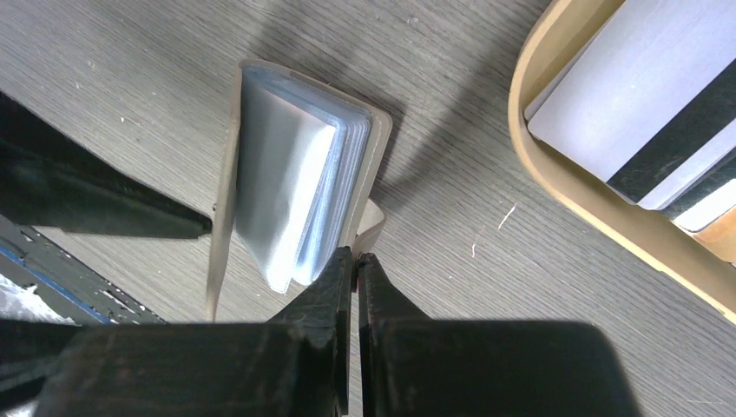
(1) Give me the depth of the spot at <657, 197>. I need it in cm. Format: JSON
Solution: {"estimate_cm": 12.9}
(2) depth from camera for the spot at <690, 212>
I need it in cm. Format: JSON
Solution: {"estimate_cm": 13.2}
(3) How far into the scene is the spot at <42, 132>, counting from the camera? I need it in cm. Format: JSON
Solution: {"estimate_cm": 11.7}
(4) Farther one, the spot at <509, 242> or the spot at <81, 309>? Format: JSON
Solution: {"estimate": "spot at <81, 309>"}
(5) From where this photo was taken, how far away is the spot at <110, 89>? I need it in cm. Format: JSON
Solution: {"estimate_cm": 22.3}
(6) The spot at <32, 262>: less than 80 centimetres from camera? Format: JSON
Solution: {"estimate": true}
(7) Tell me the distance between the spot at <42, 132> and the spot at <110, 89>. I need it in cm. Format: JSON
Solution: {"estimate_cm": 12.8}
